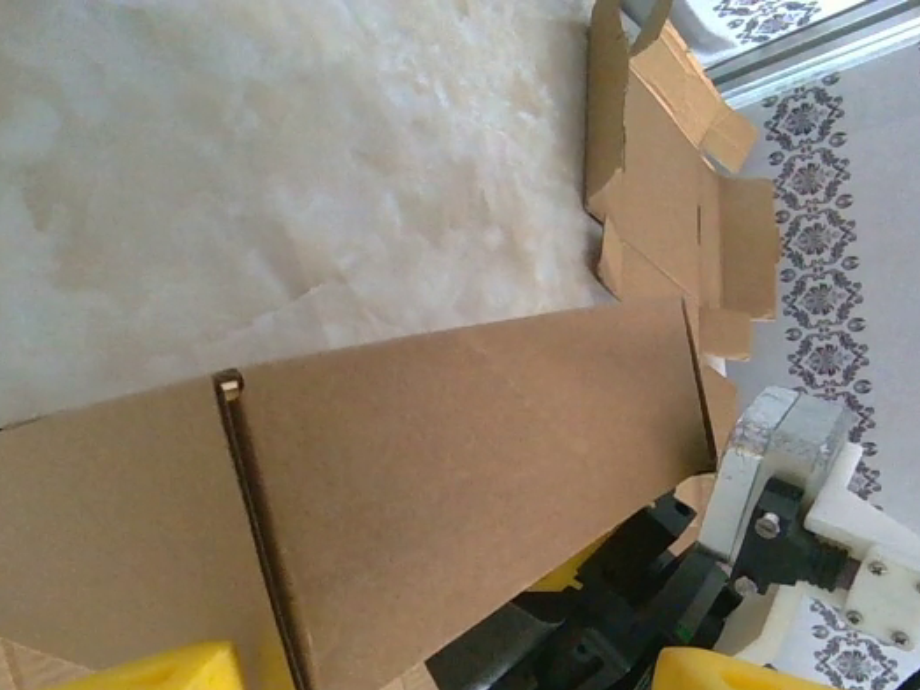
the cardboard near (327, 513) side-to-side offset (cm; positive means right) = -1.7
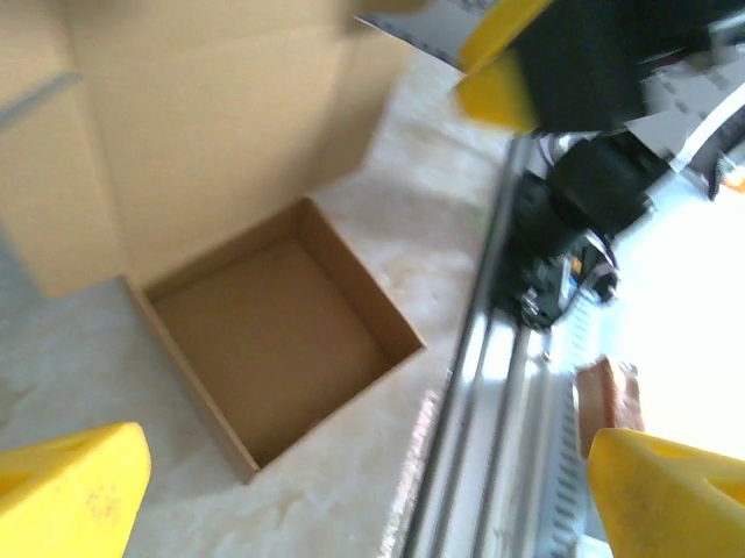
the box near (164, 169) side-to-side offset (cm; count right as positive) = -10.7
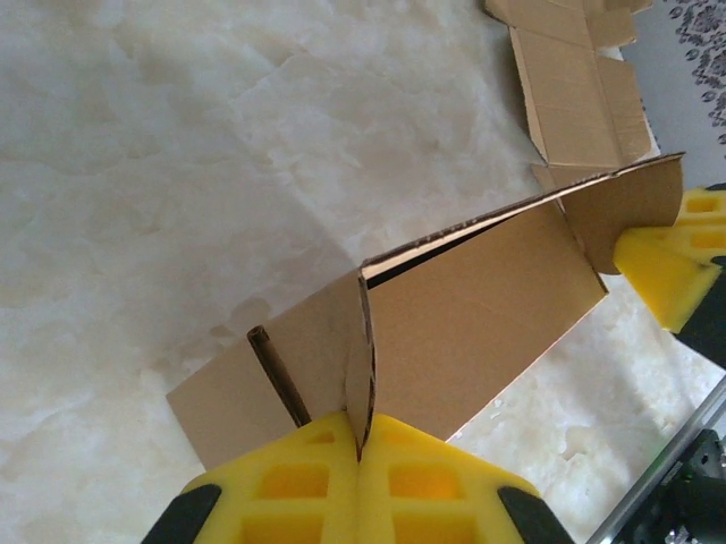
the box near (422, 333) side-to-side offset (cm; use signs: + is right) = 2.0
